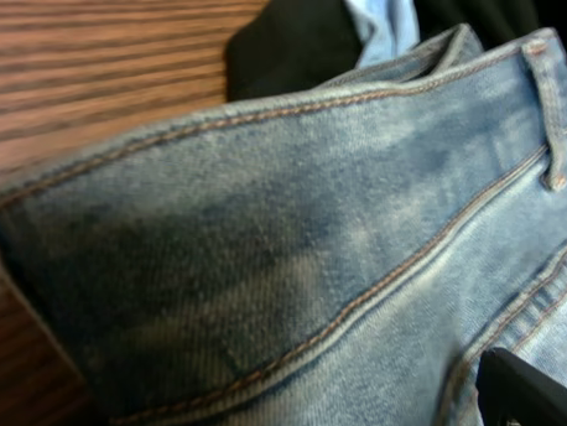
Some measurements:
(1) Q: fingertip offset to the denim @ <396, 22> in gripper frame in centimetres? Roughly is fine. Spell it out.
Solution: Two centimetres right, eight centimetres up, eleven centimetres forward
